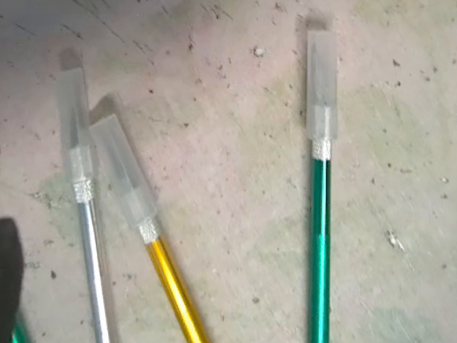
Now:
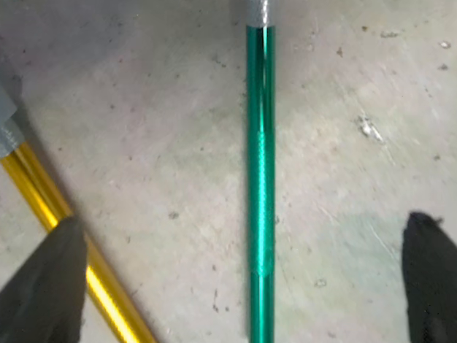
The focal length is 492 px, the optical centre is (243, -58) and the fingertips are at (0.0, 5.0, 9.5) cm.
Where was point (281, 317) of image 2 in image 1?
out of view
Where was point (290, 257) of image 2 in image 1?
[339, 342]
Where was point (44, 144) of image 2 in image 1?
[170, 238]
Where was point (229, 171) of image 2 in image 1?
[296, 268]
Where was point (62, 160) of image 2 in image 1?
[181, 251]
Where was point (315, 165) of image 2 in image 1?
[357, 266]
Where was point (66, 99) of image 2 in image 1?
[188, 205]
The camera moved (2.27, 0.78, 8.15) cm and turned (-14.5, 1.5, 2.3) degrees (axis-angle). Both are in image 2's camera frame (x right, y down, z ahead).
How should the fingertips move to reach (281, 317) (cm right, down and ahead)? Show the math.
Same point in image 1: out of view, so can't triangulate
Depth ≈ 14.2 cm
Right of the camera ≈ 1.1 cm
Down from the camera ≈ 10.1 cm
Offset = (right, down, depth) − fingertips = (1.1, 10.1, 14.2) − (0.0, 5.0, 9.5) = (1.1, 5.1, 4.7) cm
Would closing now pinch that exact spot? no
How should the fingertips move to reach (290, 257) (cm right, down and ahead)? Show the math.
Same point in image 1: (339, 342)
Lens distortion: small, but non-square pixels can throw off triangulation
Depth ≈ 14.0 cm
Right of the camera ≈ 1.3 cm
Down from the camera ≈ 8.3 cm
Offset = (right, down, depth) − fingertips = (1.3, 8.3, 14.0) − (0.0, 5.0, 9.5) = (1.3, 3.3, 4.5) cm
Would closing now pinch that exact spot? no
